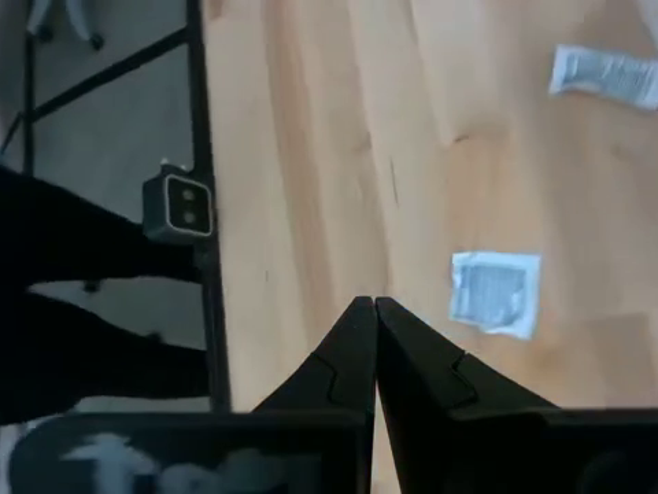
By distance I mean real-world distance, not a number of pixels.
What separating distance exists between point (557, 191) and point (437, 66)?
115 mm

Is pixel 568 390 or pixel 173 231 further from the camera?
pixel 173 231

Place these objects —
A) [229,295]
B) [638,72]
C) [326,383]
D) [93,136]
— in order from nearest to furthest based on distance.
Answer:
1. [326,383]
2. [638,72]
3. [229,295]
4. [93,136]

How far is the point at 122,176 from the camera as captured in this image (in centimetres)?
167.6

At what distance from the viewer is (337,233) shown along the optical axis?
0.313 metres

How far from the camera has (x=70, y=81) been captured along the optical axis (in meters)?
1.920

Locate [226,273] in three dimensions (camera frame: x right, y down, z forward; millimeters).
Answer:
(-80, 21, 352)

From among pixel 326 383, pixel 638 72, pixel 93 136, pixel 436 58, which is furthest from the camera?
pixel 93 136

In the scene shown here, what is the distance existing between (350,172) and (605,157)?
0.516 ft

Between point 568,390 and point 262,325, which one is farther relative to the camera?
point 262,325

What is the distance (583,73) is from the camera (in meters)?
0.249

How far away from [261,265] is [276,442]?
0.309 m

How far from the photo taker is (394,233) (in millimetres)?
295

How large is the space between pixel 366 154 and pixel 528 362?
16.9 cm

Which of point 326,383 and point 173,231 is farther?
point 173,231

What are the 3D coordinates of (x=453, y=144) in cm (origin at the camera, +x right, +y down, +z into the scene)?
(8.0, -6.6, 28.5)

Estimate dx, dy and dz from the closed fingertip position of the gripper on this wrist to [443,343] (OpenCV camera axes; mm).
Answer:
(7, -1, -29)

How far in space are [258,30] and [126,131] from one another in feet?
5.006

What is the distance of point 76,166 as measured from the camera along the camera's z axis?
71.60 inches

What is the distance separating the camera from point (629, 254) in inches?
9.19

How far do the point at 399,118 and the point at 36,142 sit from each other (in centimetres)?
217.9

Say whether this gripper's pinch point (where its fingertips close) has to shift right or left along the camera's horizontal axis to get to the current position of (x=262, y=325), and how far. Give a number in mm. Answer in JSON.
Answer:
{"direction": "left", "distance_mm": 62}

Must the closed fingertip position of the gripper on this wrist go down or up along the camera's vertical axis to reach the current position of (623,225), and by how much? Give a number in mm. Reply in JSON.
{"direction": "up", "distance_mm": 30}

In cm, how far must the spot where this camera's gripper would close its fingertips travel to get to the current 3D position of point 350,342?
3.0

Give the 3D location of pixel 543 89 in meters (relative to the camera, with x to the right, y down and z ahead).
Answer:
(0.130, -0.095, 0.264)

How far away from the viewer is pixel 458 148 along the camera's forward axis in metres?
0.283

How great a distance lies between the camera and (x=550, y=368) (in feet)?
0.798
